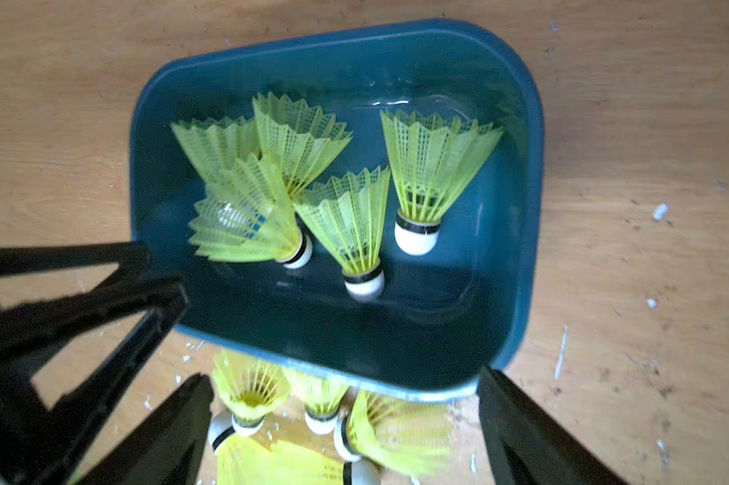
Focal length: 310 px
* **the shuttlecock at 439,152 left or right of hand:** Right
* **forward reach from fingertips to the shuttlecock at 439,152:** 8.5 cm
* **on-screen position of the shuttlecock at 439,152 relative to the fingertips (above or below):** Above
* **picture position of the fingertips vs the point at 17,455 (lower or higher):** Higher
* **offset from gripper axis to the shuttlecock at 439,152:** Right by 5.0 cm and up by 4.7 cm
